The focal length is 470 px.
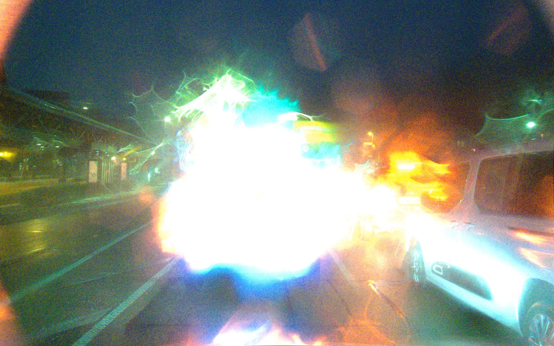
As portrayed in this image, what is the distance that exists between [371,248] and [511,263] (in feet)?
19.2

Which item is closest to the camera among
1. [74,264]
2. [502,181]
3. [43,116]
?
[502,181]

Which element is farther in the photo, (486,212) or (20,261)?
(20,261)

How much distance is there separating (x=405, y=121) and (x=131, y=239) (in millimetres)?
31017

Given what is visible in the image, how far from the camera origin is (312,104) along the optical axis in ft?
163

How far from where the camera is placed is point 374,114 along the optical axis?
4752cm

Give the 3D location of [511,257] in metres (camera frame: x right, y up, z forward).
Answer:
(1.91, -0.69, 3.86)

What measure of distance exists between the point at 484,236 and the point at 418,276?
2003 millimetres

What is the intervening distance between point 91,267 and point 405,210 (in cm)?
616

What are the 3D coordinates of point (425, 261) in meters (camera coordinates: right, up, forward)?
(1.87, -1.14, 6.04)

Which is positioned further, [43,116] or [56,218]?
[43,116]

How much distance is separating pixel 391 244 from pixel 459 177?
538 cm

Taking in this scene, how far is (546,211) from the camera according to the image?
135 inches

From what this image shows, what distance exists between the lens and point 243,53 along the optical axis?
5.48 meters

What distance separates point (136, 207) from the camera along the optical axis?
64.5 ft

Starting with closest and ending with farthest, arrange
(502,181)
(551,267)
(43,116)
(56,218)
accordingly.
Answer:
(551,267) → (502,181) → (56,218) → (43,116)

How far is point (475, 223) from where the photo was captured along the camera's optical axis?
15.1 ft

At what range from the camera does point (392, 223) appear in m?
9.81

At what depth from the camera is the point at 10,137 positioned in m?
16.6

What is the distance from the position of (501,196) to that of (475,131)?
700 mm

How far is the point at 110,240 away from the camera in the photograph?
1005 centimetres

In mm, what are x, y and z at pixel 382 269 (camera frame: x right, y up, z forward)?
(1614, -1514, 7471)

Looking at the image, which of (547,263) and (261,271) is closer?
(547,263)
